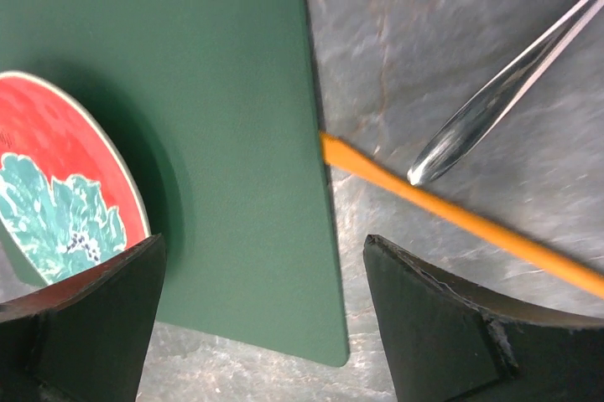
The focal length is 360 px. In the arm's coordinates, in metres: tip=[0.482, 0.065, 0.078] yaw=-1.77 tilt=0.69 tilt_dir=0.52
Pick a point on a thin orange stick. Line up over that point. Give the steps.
Thin orange stick: pixel (342, 157)
Going straight down, the gripper lands at: (322, 193)
Error right in the image ≈ 0.011 m
Error up in the image ≈ 0.023 m
Image right, in the arm's axes = (cos(yaw), sin(yaw)) = (cos(-1.77), sin(-1.77)) = (-0.198, -0.980)
Image up, in the arm's axes = (-sin(yaw), cos(yaw)) = (0.980, -0.198)
Move = error right · image right + error up · image up = 0.011 · (-0.198, -0.980) + 0.023 · (0.980, -0.198) = (0.020, -0.015) m
Goal = tip + move = (0.482, 0.065) + (0.020, -0.015) = (0.502, 0.050) m
Distance to move = √(0.020² + (-0.015)²) = 0.025 m
Lined up already (within 0.02 m)? 0.025 ≥ 0.02, so no
